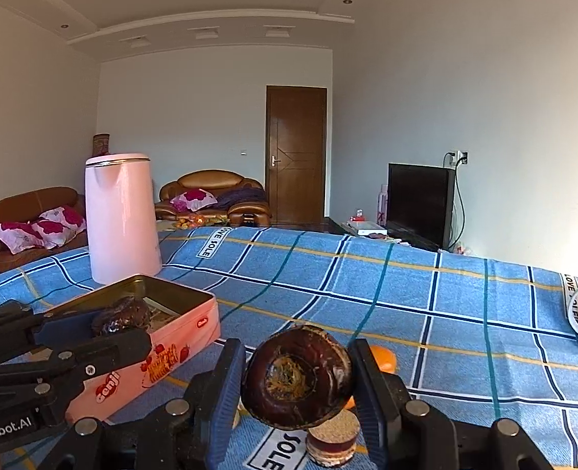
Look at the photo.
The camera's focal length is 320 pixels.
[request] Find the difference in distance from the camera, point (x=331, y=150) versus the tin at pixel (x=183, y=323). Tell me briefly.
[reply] That's about 4.27 meters.
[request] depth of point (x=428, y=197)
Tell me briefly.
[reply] Depth: 1.67 meters.
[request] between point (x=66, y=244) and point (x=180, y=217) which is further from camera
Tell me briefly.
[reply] Point (x=180, y=217), it's more distant.
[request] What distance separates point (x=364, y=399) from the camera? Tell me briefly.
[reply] About 0.09 meters.
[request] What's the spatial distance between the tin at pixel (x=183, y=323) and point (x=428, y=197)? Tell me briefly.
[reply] Close to 1.69 meters.
